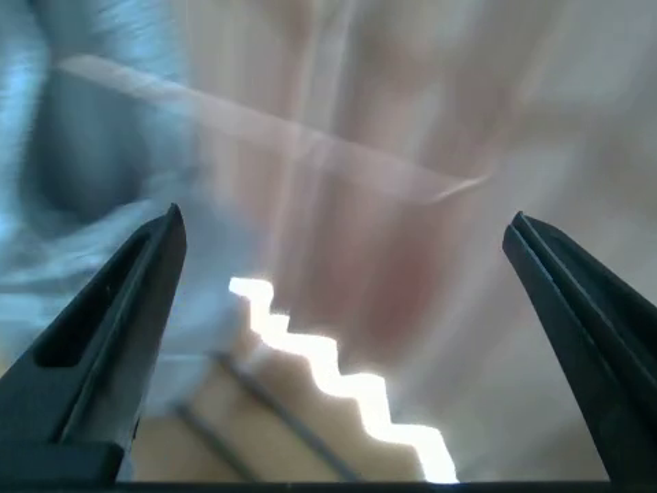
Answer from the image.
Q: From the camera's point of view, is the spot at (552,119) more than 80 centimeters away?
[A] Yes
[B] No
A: [B]
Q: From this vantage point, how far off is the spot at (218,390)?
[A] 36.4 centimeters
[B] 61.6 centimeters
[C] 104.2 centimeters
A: [C]
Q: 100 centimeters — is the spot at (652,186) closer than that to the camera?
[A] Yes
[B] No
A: [A]
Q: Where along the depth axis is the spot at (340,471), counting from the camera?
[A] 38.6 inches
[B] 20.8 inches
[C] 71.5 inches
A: [A]
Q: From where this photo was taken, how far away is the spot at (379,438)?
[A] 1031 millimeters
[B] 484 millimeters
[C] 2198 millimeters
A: [A]
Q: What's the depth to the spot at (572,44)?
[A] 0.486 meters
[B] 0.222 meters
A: [A]
